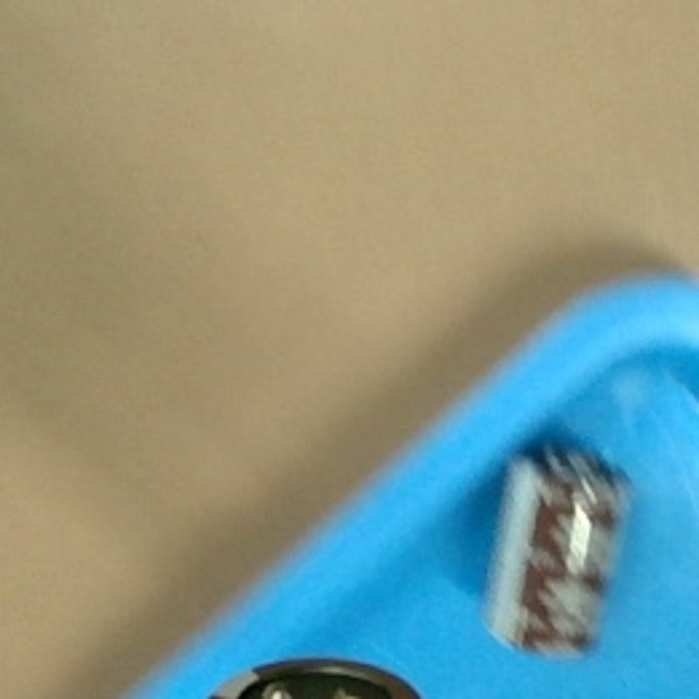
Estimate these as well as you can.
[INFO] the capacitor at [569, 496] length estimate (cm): 5.1
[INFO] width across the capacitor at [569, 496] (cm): 2.9
